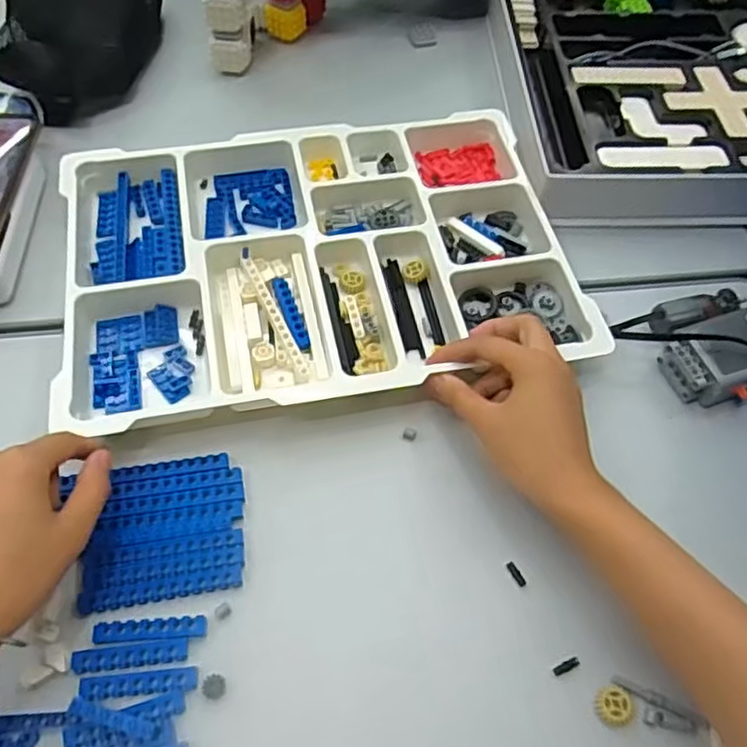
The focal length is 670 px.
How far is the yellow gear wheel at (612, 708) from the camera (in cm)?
38.2
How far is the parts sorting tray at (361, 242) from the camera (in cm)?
52.0
